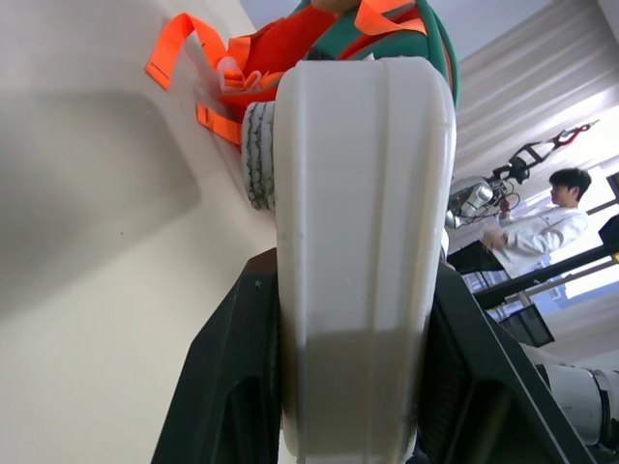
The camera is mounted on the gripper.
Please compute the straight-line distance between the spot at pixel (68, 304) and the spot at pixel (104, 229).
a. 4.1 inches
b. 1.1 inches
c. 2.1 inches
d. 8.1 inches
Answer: c
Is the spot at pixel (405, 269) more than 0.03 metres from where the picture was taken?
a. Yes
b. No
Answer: a
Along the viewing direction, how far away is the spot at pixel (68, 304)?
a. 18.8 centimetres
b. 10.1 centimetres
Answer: a
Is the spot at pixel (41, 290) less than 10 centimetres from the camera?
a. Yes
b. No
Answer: b
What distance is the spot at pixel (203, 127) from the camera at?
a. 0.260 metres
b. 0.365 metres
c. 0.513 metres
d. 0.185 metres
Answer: b
